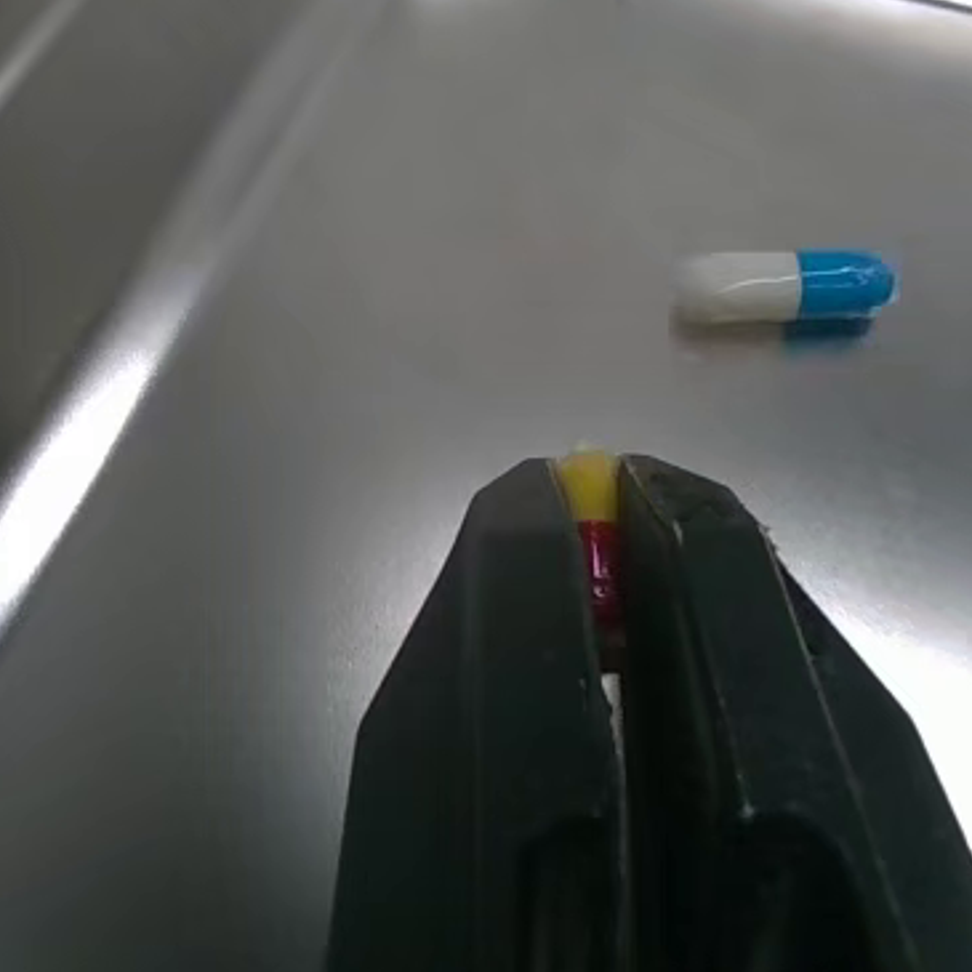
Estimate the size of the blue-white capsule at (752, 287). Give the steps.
Physical size ≈ 2.3 cm
Endpoints: (677, 290), (892, 283)
Size in pixels = sqrt((892 - 677)^2 + (290 - 283)^2) = 215 px
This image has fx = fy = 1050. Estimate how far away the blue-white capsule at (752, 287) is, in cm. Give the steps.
Depth = focal length * physical size / size in pixels = 1050 * 2.3 / 215 = 11.2 cm
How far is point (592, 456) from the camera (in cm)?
11.0
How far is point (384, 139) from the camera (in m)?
0.135
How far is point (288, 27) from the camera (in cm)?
13.7
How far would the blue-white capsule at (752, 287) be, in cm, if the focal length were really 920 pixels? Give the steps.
Depth = focal length * physical size / size in pixels = 920 * 2.3 / 215 = 9.8 cm
